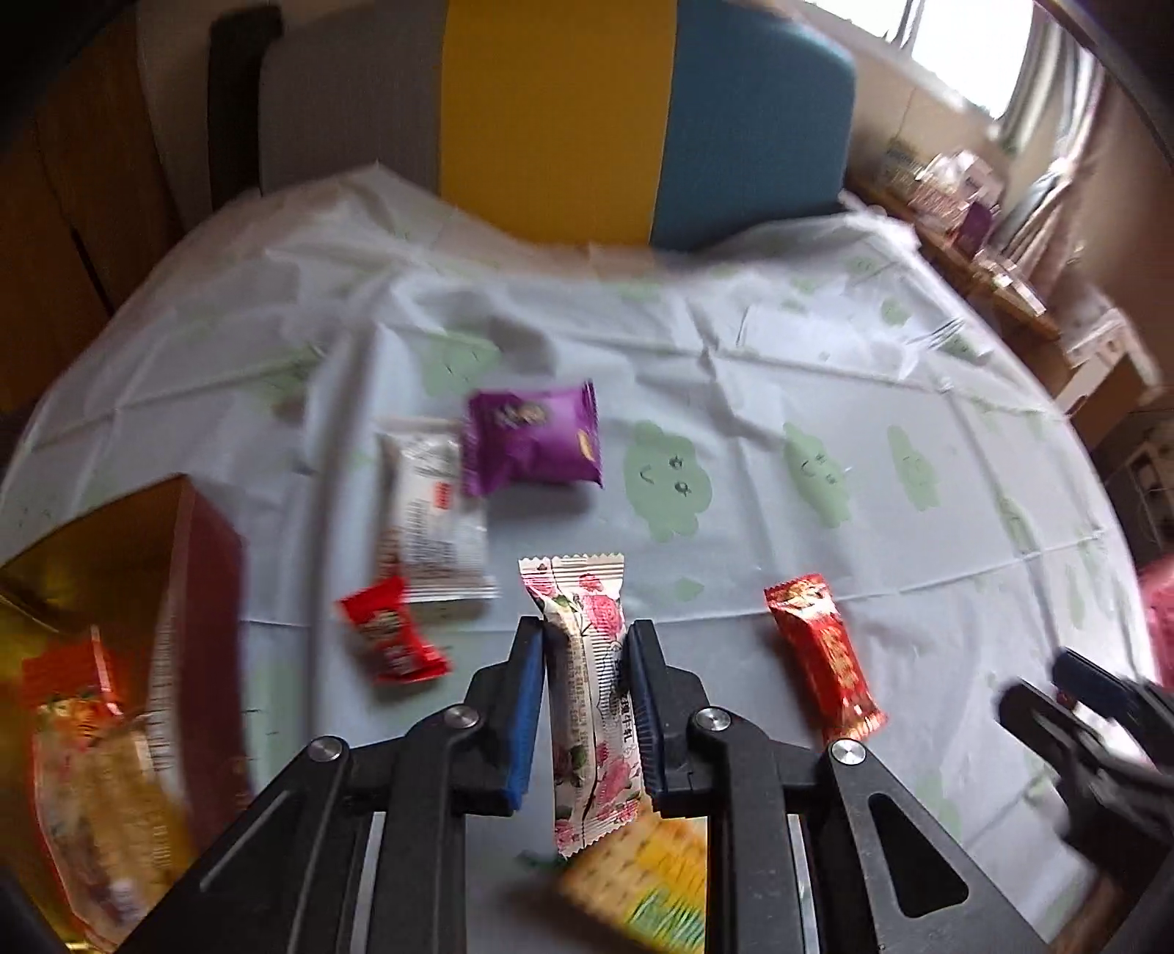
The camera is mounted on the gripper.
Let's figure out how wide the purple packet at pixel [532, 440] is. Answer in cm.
4.1 centimeters, roughly.
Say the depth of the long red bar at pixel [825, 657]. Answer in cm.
I'd say 16.5 centimeters.
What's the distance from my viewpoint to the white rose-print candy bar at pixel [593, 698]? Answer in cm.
Approximately 10.4 centimeters.
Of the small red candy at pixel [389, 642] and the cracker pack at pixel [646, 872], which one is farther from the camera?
I'd go with the small red candy.
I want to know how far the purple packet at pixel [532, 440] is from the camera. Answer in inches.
Close to 7.4 inches.
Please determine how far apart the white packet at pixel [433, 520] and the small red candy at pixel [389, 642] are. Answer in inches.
About 2.1 inches apart.
